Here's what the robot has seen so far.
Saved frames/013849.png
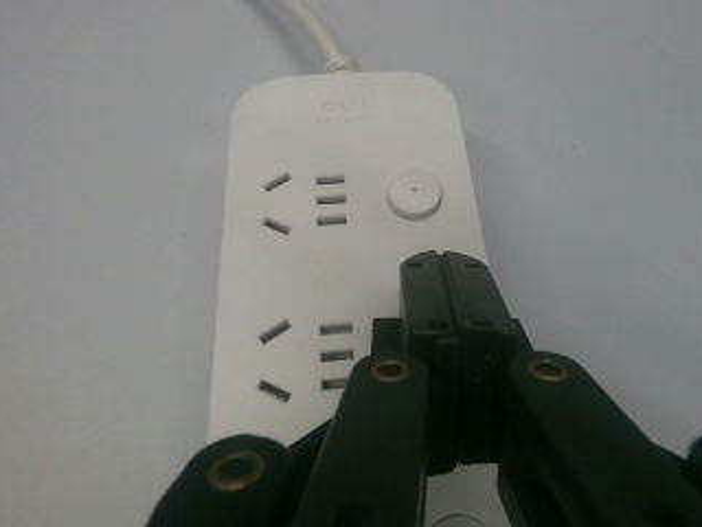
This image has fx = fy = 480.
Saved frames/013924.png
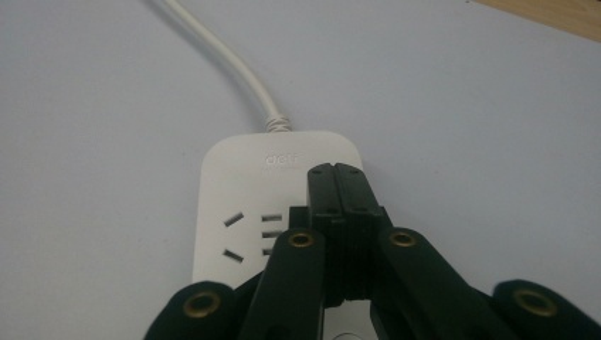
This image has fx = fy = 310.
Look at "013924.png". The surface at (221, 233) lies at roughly 112mm from the camera.
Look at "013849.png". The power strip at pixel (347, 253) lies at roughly 119mm from the camera.
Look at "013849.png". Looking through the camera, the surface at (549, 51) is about 190mm away.
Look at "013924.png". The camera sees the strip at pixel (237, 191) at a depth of 120mm.
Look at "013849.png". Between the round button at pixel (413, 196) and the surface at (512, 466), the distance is 72mm.
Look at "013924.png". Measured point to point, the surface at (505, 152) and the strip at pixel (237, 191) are 151mm apart.
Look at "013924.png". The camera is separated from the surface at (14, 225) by 141mm.
